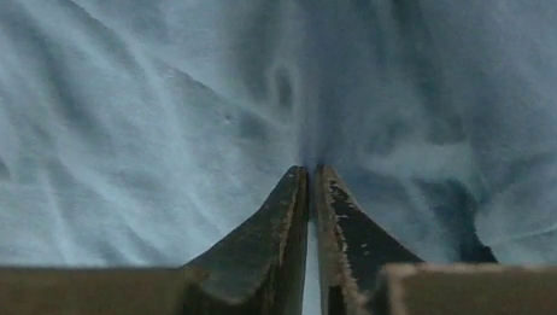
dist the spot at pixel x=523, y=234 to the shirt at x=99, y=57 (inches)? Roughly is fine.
5 inches
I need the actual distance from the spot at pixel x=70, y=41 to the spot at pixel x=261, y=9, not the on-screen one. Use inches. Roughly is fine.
3 inches
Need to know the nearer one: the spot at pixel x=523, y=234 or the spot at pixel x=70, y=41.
the spot at pixel x=523, y=234
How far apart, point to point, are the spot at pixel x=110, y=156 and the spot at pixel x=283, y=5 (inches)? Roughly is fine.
3 inches
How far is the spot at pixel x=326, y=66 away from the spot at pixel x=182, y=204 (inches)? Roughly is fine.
3 inches
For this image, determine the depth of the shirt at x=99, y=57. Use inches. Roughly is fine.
7 inches
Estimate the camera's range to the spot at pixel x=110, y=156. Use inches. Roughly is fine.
7 inches
